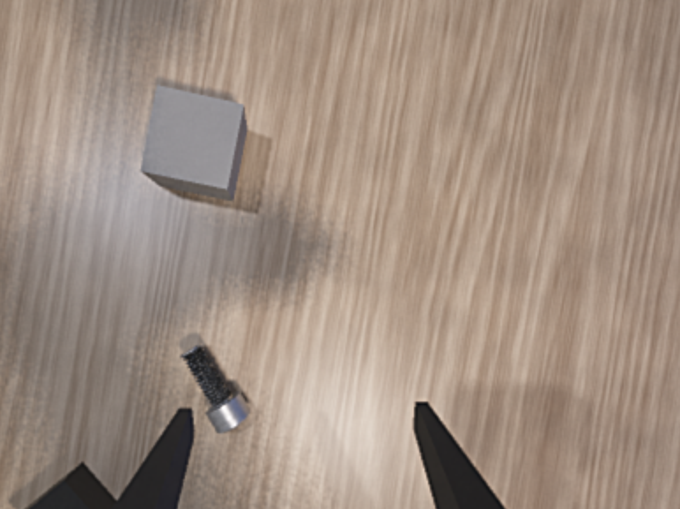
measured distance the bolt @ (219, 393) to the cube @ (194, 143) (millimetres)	112
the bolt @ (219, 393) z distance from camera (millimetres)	226
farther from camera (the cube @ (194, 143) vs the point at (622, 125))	point at (622, 125)
